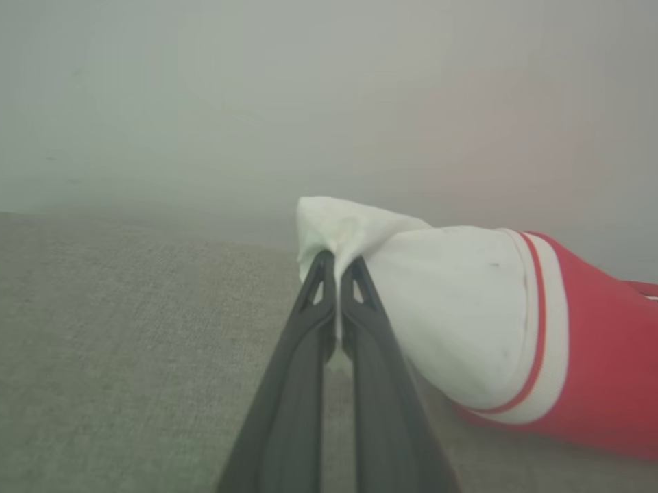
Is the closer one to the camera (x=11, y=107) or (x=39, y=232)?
(x=39, y=232)

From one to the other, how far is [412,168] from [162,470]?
339 millimetres

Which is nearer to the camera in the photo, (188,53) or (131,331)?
(131,331)

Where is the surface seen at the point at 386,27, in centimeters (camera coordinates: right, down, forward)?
(5.1, -20.1, 29.3)

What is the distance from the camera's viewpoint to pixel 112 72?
344 mm

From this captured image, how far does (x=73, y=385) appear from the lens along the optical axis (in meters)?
0.159

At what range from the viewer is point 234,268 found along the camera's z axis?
0.245 meters

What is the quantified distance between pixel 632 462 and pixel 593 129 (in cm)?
31.4

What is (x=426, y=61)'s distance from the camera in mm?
307

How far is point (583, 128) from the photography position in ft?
1.073

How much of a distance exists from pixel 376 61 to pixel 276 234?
244 millimetres

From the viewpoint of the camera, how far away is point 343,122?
0.352m

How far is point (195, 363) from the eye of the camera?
17.8cm

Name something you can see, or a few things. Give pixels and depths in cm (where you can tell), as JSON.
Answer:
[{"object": "pale wall", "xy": [354, 103], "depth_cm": 33.8}, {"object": "garment", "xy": [633, 383]}]

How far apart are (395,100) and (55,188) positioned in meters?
0.425

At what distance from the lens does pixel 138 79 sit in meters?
0.346

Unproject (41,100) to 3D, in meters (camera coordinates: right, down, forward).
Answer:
(-0.319, -0.162, 0.370)

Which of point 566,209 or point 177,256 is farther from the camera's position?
point 566,209
